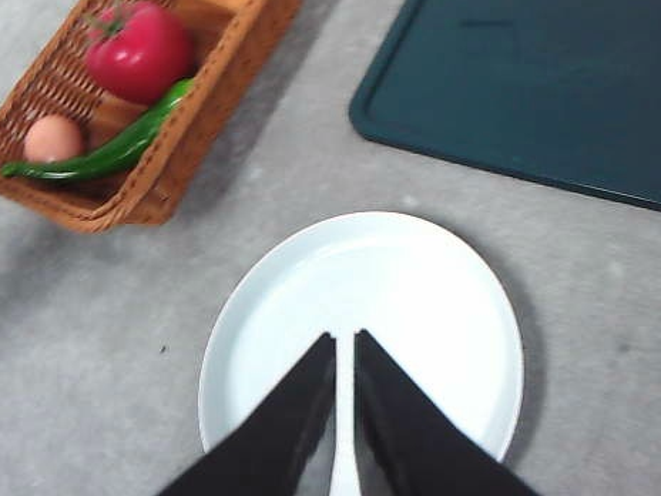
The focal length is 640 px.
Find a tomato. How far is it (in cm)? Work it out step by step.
Pixel: (140, 52)
Opposite edges: (97, 82), (177, 17)
Apparent size = sqrt((177 - 97)^2 + (82 - 17)^2) = 103 px
Real size: about 7.9 cm
Depth = focal length * real size / apparent size = 640 * 7.9 / 103 = 49.1 cm
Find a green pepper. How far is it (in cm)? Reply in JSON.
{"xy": [110, 150], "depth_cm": 46.7}
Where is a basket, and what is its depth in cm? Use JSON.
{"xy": [245, 9], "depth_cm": 45.1}
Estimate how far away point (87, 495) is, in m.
0.390
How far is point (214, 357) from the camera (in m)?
0.381
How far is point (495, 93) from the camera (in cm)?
40.9
